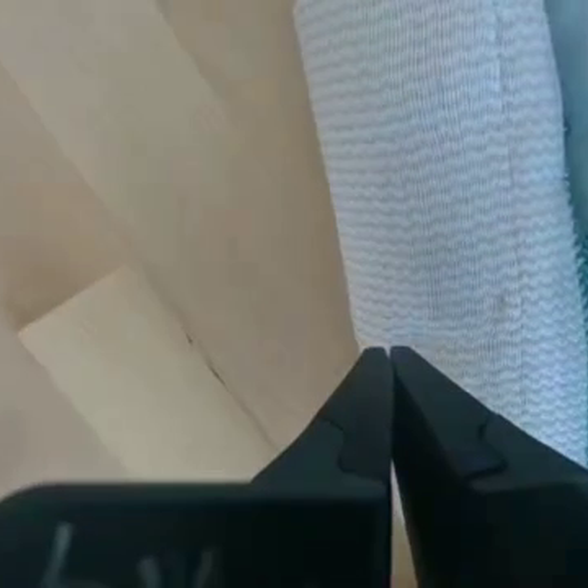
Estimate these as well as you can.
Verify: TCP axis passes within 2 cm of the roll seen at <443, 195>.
No
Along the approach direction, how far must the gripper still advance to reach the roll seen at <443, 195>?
2.8 cm
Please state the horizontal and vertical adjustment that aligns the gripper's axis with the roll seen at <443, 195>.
Right 1.6 cm and up 3.4 cm
